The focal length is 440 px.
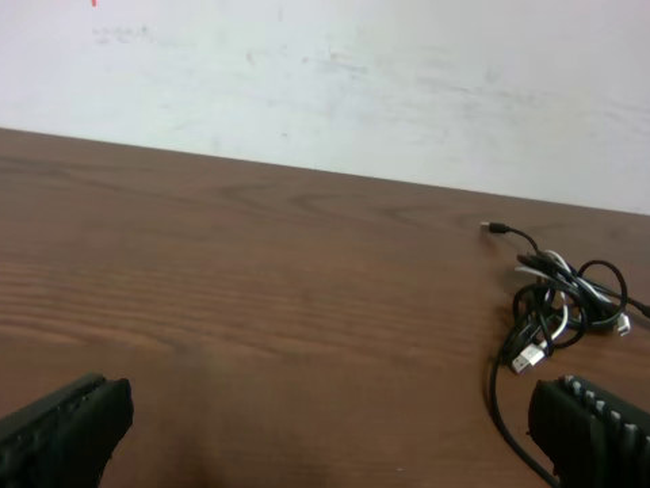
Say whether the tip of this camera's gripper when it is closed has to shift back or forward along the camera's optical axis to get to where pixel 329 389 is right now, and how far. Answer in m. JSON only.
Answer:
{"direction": "forward", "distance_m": 0.210}

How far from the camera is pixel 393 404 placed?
30.3 cm

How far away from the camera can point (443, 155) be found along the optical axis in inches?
24.67

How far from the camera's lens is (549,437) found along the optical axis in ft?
0.30

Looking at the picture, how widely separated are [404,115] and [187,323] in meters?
0.41

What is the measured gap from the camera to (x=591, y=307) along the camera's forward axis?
1.245ft

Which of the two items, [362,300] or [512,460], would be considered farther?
[362,300]

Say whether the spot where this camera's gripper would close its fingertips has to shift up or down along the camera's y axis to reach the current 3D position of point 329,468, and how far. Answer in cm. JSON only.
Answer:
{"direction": "down", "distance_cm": 9.8}

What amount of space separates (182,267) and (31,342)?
0.415 feet

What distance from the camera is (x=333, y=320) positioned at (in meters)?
0.37

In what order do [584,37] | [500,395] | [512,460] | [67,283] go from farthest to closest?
[584,37]
[67,283]
[500,395]
[512,460]

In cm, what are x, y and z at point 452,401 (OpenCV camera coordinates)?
(9.2, 11.3, 31.3)

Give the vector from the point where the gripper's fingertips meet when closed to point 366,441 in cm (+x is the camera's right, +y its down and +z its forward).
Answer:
(2.5, 9.1, 18.1)

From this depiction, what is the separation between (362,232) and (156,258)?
0.22 m

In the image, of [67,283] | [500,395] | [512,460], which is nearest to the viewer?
[512,460]

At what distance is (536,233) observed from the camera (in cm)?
56.8

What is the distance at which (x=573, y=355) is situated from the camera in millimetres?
376

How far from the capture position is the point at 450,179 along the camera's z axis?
647 mm

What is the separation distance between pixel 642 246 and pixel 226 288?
1.848ft

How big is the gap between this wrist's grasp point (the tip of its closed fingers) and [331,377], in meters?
0.23

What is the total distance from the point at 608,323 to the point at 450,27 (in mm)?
383

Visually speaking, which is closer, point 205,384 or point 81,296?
point 205,384

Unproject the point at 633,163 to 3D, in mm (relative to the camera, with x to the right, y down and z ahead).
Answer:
(468, -122, 653)

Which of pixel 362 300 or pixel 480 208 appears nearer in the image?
pixel 362 300

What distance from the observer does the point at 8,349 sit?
0.952 ft

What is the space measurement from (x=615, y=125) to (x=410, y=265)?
1.360 ft

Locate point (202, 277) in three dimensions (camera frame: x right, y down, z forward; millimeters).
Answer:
(-107, 29, 386)
